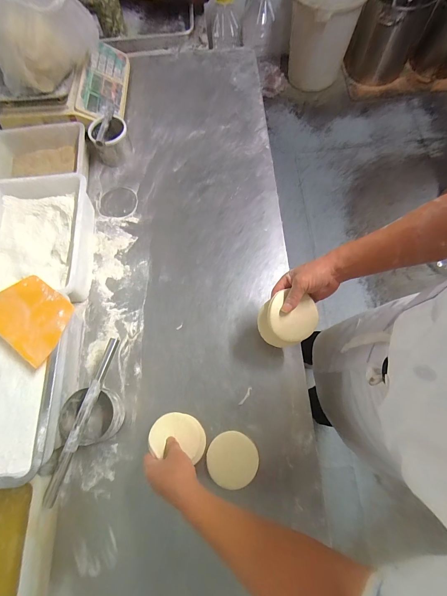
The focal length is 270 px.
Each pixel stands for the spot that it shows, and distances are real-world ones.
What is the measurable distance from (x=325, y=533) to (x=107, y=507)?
16.94 inches

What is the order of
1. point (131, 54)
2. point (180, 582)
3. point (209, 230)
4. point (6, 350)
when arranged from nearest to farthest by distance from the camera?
point (180, 582)
point (6, 350)
point (209, 230)
point (131, 54)

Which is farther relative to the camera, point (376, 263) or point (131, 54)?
point (131, 54)

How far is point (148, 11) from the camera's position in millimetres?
1130

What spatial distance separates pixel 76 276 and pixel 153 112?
63.8 centimetres

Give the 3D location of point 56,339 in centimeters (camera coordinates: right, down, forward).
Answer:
(-32.3, 8.3, 51.3)

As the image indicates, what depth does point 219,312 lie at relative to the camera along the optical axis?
2.179ft

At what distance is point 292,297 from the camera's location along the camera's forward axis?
49.6 cm

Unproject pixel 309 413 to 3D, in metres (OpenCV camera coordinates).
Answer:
(0.188, 0.255, 0.570)

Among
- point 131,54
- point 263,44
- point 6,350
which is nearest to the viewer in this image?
point 6,350

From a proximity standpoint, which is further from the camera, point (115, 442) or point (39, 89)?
point (39, 89)

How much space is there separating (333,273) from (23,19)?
0.967 meters

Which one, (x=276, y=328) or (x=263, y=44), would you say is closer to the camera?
(x=276, y=328)

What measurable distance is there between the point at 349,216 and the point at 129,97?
142.8 cm

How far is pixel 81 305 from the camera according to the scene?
676 mm

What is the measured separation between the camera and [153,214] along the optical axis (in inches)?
30.24

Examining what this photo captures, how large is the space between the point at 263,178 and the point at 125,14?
937 mm

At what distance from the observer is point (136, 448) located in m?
0.546

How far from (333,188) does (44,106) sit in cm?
164.0

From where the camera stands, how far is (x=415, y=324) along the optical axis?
32.6 cm

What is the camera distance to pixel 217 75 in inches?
38.60

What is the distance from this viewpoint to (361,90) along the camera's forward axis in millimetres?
2159

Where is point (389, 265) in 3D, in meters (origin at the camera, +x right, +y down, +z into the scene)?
(0.283, -0.052, 0.464)
